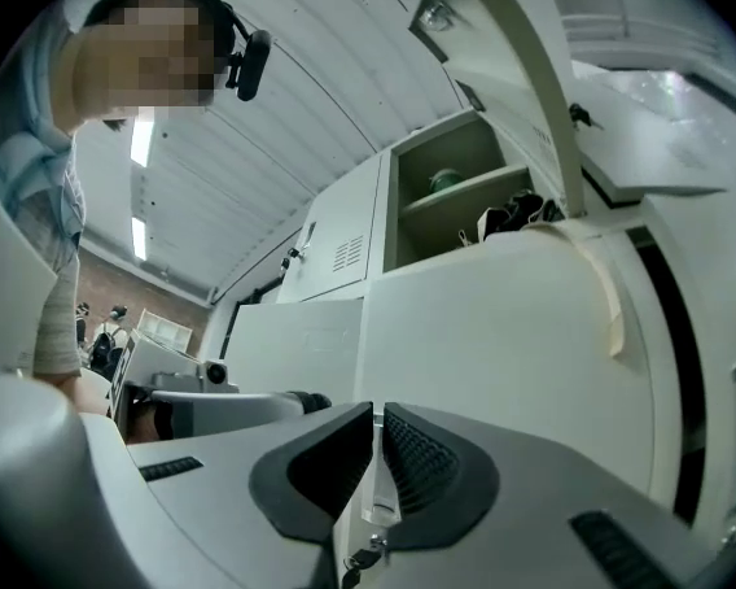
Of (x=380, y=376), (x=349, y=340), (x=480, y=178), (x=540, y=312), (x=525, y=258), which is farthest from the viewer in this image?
(x=480, y=178)

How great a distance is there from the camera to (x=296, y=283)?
0.417m

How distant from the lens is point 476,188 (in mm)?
303

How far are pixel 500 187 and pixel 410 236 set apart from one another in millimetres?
195

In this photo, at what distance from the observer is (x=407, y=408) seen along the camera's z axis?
94 millimetres

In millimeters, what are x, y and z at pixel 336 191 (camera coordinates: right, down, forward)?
(-93, -297, 532)

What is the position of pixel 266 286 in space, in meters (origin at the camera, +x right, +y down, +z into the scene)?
(-1.584, -0.144, 2.894)

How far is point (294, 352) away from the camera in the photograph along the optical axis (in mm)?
262

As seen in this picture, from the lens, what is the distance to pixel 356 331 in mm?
245

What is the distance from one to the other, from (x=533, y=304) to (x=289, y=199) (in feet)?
7.233

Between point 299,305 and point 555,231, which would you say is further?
point 299,305

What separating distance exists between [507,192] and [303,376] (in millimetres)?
449

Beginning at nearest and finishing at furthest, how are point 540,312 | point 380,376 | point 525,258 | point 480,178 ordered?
1. point 540,312
2. point 525,258
3. point 380,376
4. point 480,178

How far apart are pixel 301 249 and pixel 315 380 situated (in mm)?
351

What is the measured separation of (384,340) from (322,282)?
18.7 cm

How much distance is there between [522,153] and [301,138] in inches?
66.54

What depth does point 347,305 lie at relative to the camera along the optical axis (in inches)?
10.58

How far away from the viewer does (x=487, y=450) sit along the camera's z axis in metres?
0.048

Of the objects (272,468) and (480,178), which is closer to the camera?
(272,468)

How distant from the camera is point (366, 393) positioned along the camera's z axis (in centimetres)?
19.6

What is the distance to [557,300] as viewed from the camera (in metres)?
0.117

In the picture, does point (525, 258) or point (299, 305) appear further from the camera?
point (299, 305)

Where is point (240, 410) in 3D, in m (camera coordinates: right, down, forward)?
(-0.064, 0.056, 0.078)
